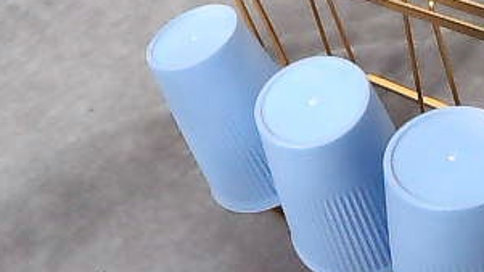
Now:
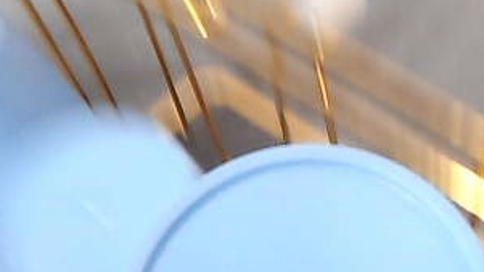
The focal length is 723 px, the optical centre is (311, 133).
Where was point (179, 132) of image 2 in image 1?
hidden
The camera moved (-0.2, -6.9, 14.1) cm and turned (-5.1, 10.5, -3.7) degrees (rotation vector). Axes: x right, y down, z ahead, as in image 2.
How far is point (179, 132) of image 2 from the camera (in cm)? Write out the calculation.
In image 1: hidden, so can't triangulate
Depth by eye ≈ 38.5 cm
